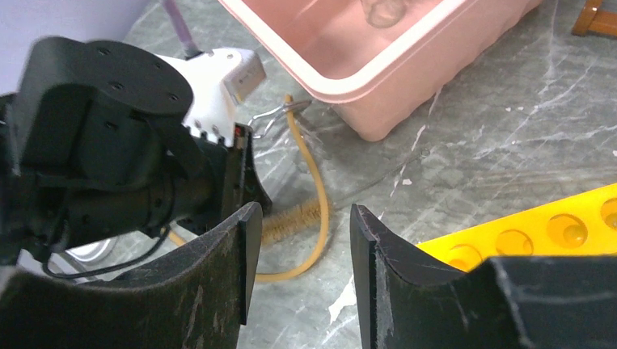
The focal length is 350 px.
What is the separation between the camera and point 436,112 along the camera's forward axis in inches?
14.09

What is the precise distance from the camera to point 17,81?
0.500m

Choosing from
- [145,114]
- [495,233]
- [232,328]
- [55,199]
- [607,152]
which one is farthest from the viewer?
[607,152]

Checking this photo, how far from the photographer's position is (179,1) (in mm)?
558

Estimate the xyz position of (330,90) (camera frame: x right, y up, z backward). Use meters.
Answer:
(0.016, 0.059, -0.246)

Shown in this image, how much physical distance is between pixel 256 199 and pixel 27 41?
0.424 metres

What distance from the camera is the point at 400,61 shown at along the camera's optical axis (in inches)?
9.66

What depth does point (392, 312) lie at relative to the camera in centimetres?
6.1

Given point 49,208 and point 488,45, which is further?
point 488,45

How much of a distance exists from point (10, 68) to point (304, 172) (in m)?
0.443

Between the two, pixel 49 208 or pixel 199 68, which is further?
pixel 199 68

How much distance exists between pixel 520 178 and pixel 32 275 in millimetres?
352

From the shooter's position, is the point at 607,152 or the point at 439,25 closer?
the point at 439,25

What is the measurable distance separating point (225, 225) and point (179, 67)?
0.188m

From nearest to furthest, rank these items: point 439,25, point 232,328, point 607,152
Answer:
point 232,328 < point 439,25 < point 607,152

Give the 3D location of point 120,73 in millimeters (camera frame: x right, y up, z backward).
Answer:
(-91, 49, -171)

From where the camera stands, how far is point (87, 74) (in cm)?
15.6

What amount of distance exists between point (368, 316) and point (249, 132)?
219mm

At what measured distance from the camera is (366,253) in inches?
3.69

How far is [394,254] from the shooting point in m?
0.088

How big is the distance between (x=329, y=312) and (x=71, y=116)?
0.263 metres

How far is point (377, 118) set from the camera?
30.2cm

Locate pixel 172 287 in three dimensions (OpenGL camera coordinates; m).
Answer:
(-0.025, -0.021, -0.064)
